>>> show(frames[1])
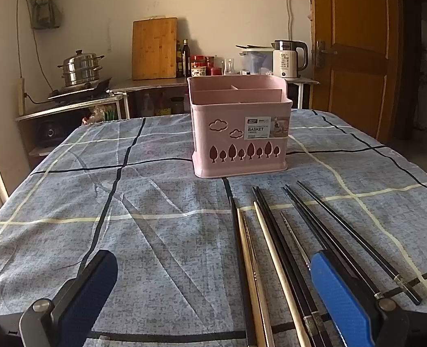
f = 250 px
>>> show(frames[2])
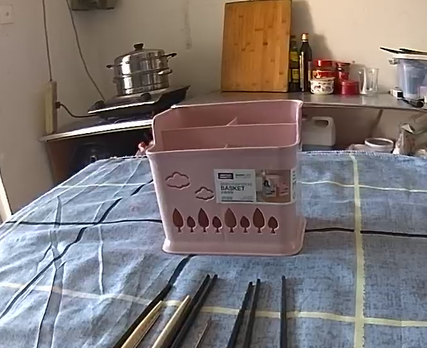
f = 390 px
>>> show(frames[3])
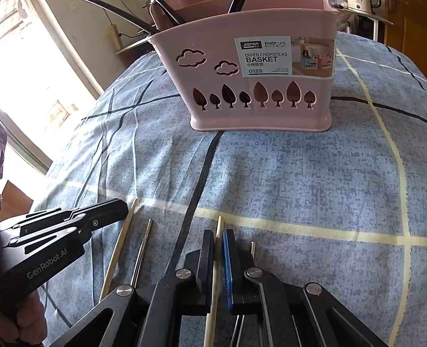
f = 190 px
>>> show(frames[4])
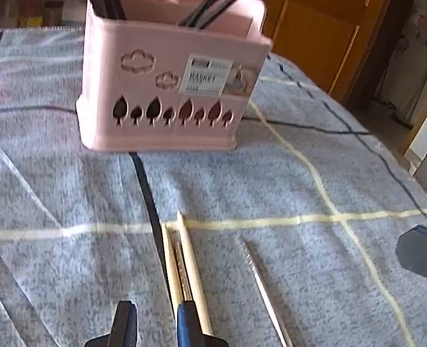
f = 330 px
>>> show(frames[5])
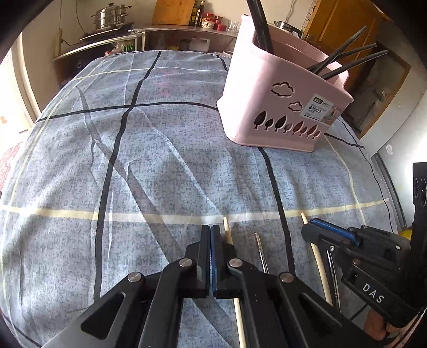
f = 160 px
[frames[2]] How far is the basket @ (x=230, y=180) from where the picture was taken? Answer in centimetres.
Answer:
37.2 centimeters or so.
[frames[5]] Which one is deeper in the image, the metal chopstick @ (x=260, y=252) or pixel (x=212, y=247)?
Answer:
I think the metal chopstick @ (x=260, y=252).
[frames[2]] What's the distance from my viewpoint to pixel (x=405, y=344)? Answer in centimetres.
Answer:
I'd estimate 23.1 centimeters.
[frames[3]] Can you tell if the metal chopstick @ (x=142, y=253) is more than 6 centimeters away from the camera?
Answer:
Yes
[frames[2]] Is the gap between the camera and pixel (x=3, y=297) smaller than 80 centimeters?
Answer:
Yes
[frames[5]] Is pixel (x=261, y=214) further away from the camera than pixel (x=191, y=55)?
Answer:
No
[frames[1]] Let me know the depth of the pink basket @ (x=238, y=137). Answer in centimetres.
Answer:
Maybe 35.9 centimeters.
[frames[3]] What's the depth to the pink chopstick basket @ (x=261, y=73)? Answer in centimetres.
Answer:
12.9 centimeters from the camera.
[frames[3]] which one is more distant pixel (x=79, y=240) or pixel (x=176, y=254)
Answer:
Pixel (x=176, y=254) sits farther back.
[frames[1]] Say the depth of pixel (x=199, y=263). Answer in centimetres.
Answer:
Roughly 22.4 centimeters from the viewpoint.
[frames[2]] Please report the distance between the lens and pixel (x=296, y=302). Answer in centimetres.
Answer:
Somewhere near 29.8 centimeters.
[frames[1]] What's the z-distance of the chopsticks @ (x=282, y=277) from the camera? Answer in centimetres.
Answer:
Approximately 20.3 centimeters.
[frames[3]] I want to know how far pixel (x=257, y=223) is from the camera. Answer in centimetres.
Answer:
12.4 centimeters from the camera.
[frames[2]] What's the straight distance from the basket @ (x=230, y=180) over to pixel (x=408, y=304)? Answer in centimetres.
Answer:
About 19.5 centimeters, straight-line.
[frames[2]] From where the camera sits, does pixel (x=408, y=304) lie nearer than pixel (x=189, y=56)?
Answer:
Yes
